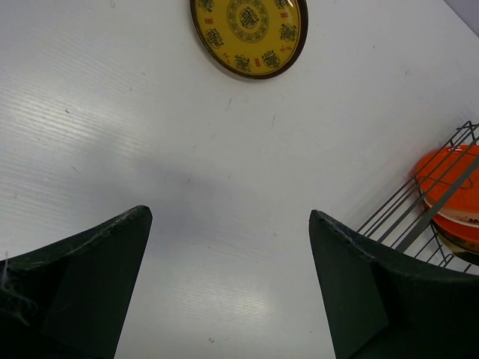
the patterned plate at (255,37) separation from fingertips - 266 millimeters
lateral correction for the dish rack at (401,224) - Right
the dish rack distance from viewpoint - 480 millimeters
